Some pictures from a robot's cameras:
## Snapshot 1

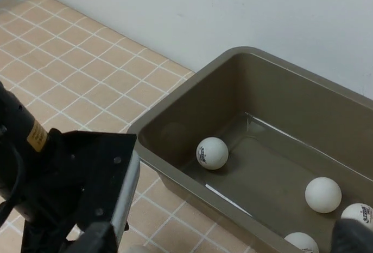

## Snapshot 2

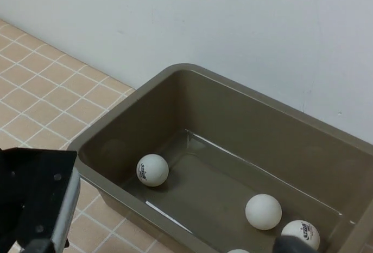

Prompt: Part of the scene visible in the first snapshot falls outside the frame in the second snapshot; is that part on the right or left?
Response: left

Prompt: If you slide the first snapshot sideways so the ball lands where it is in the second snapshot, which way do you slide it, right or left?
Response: left

